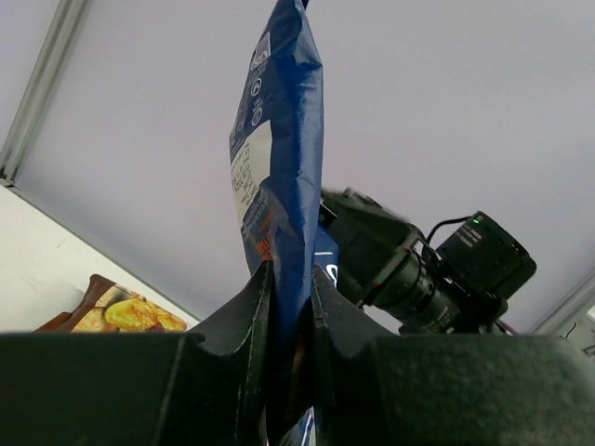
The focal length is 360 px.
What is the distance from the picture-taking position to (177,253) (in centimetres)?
73.5

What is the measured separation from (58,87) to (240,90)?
14.17 inches

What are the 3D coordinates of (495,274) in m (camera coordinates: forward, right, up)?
(0.297, 0.163, -0.040)

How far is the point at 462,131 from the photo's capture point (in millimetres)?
606

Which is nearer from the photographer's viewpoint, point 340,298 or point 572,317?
point 340,298

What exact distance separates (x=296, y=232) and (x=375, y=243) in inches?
5.48

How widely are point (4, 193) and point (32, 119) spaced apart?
156 mm

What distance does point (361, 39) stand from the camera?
59.5 cm

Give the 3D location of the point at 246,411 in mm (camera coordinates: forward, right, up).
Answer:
(67, -10, -34)

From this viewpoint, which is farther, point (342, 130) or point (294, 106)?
point (342, 130)

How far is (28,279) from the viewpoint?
0.530 meters

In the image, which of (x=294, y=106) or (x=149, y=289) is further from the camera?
(x=149, y=289)

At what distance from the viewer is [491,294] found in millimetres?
310

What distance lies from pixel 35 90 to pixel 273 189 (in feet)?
2.535

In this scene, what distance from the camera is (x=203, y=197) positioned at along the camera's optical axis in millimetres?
699

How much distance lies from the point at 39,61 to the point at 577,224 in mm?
1000

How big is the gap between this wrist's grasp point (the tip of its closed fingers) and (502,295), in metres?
0.245

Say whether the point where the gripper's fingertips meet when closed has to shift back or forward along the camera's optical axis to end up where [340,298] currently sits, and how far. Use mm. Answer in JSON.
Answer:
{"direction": "back", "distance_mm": 45}

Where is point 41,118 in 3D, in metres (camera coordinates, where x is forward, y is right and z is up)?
(0.704, -0.506, 0.213)

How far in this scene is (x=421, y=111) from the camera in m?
0.607

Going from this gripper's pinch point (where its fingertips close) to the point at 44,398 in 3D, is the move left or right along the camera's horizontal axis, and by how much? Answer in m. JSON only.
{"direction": "left", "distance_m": 0.020}

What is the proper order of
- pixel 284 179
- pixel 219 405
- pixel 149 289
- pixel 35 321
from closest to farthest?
pixel 219 405 → pixel 284 179 → pixel 35 321 → pixel 149 289

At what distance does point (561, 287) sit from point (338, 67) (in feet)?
1.826

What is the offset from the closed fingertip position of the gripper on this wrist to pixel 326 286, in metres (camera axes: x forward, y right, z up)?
(-0.033, 0.011, 0.000)

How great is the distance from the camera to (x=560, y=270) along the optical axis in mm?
639

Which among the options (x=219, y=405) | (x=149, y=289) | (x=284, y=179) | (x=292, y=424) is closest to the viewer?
(x=219, y=405)

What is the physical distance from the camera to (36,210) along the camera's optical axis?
2.183 feet
